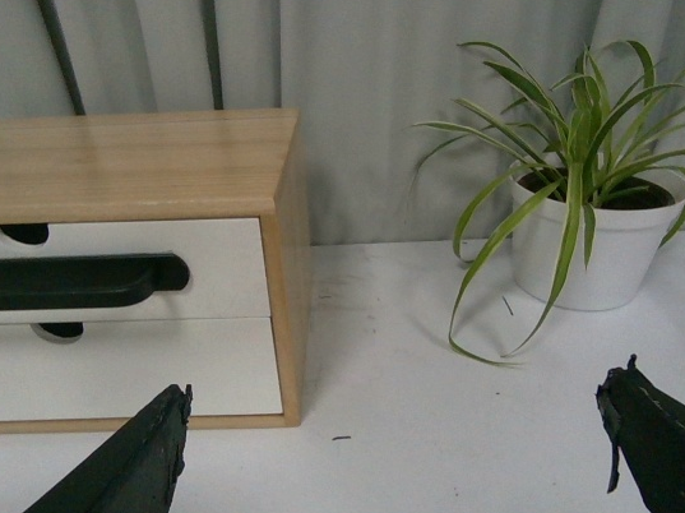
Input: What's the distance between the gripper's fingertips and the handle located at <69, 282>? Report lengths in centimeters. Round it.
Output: roughly 29cm
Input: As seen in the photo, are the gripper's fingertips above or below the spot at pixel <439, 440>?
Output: above
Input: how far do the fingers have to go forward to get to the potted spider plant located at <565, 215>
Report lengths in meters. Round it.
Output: roughly 0.37m
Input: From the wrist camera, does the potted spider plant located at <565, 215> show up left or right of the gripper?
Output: right
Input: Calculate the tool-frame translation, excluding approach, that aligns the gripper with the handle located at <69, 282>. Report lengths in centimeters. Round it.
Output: left: 18cm, down: 10cm
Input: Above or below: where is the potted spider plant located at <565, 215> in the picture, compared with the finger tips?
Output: above
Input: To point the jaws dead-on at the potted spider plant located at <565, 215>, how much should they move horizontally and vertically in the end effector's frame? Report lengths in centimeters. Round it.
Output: right: 21cm, down: 12cm
